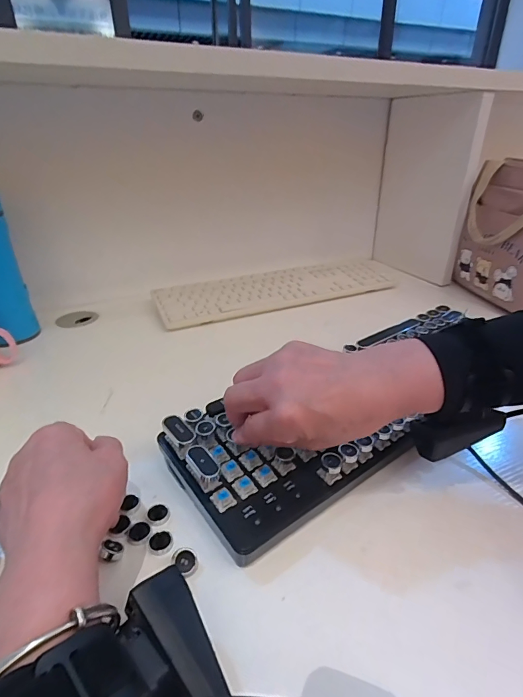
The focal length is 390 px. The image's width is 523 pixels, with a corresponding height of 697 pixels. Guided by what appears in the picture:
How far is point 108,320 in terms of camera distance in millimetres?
625

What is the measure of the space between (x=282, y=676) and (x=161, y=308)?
49.2 cm

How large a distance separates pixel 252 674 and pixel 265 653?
13mm

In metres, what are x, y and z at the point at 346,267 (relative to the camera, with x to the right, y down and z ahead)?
(0.167, -0.158, 0.758)

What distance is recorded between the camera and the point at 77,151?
1.999 feet

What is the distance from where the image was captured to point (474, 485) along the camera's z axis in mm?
324

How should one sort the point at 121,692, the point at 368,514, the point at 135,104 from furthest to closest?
the point at 135,104
the point at 368,514
the point at 121,692

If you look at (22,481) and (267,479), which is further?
(267,479)

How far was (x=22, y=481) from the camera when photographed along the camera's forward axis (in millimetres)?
223

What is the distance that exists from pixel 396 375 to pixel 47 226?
60.7 cm

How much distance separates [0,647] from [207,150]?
715 mm

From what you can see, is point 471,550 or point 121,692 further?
point 471,550

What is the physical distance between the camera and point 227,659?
21.5 cm

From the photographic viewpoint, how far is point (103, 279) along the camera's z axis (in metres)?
0.70

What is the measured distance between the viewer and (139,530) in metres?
0.28

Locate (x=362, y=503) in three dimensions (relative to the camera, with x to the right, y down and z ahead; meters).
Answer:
(0.081, 0.125, 0.306)

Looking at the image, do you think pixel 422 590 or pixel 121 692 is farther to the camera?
pixel 422 590

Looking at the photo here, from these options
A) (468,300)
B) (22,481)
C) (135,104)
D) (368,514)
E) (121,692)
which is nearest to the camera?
(121,692)

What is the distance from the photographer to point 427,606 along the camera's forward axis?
24.0 cm

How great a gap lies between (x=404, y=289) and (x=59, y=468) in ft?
2.16

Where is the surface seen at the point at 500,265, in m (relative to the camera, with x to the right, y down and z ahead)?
(0.380, -0.131, 0.613)

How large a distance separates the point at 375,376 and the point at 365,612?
0.15 m

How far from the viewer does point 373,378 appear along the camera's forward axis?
10.29 inches
